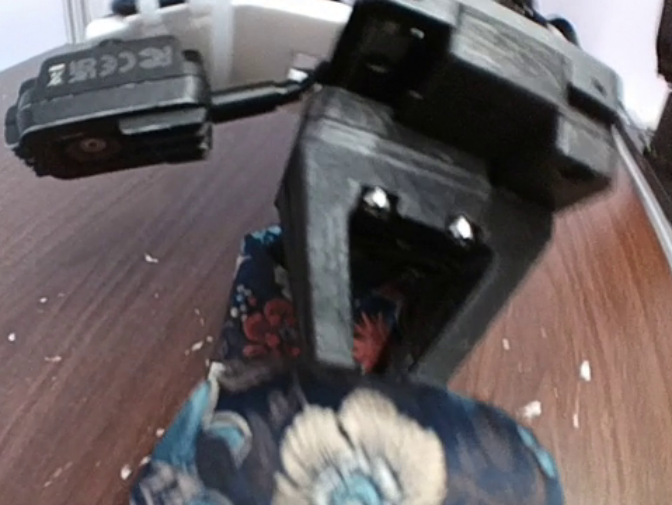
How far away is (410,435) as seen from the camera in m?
0.063

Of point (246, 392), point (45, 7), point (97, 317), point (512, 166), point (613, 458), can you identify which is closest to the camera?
point (246, 392)

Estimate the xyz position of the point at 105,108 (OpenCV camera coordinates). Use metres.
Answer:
(-0.053, -0.034, 0.097)

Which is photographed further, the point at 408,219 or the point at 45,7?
the point at 45,7

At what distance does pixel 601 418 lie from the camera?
138 millimetres

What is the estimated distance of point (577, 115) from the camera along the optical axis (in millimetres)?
89

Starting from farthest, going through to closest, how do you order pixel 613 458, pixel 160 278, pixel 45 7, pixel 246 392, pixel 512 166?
pixel 45 7
pixel 160 278
pixel 613 458
pixel 512 166
pixel 246 392

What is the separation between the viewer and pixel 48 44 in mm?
578

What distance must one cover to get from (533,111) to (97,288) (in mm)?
166

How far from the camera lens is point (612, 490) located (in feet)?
0.381

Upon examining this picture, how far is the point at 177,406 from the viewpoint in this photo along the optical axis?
5.25 inches

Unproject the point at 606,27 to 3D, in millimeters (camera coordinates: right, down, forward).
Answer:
(310, -265, 444)

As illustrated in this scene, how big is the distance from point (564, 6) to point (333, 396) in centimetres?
55.4

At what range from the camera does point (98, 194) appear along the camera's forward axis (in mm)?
231

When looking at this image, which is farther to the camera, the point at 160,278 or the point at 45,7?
the point at 45,7

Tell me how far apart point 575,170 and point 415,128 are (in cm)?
3.6

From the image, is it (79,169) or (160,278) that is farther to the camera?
(160,278)

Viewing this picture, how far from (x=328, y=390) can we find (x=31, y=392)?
0.122 metres

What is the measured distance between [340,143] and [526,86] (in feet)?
0.132

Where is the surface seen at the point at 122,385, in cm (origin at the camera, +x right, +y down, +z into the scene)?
(-6.9, 4.2, 13.7)

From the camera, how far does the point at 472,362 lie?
15.6 cm

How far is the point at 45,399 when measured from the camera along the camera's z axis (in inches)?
5.07

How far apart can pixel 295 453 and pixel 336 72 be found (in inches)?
3.26
